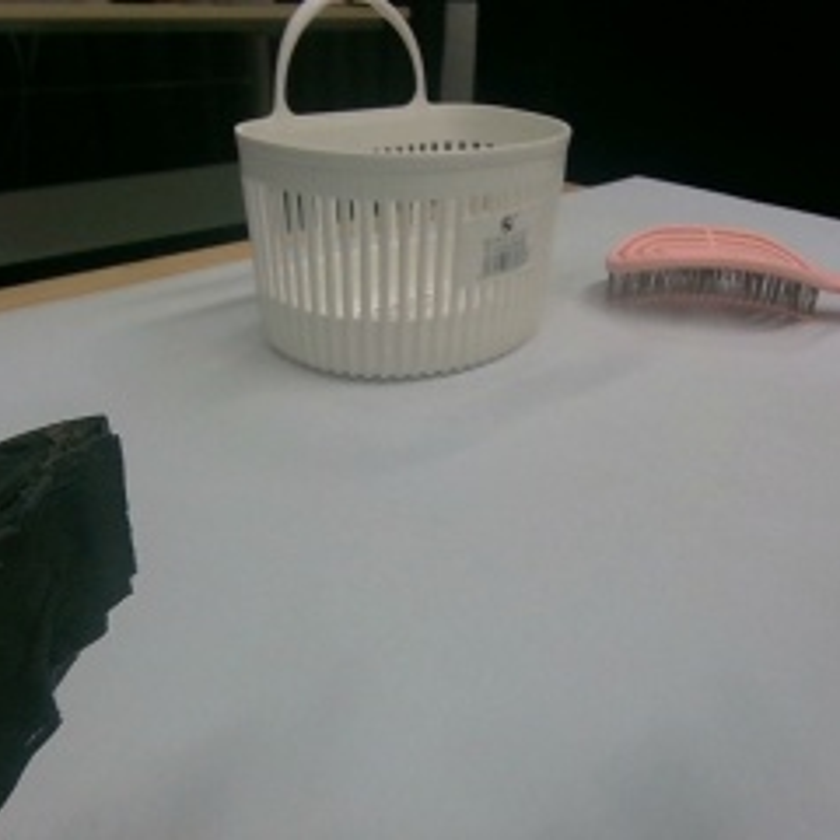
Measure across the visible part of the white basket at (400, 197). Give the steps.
Actual span: about 14.0 cm
Edges: (243, 170), (555, 217)
Span in pixels = sqrt((555 - 243)^2 + (217 - 170)^2) = 316 px
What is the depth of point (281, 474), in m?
0.281
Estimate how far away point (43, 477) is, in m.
0.074
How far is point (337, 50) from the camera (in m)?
2.235
